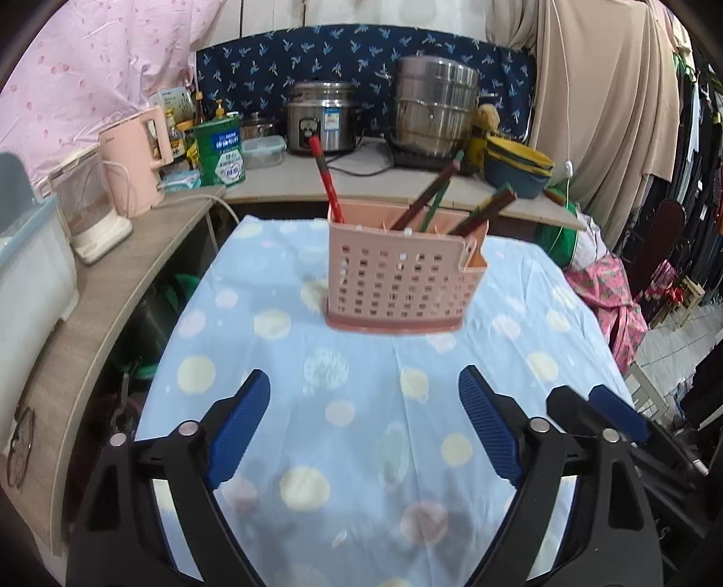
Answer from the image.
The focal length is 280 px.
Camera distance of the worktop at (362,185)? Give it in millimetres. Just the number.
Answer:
647
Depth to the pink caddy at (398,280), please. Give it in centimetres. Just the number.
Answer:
29.3
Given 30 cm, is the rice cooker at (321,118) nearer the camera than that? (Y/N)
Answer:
N
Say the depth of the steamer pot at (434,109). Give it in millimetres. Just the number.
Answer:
634
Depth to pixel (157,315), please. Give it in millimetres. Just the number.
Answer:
499
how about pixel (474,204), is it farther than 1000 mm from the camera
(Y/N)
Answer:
N
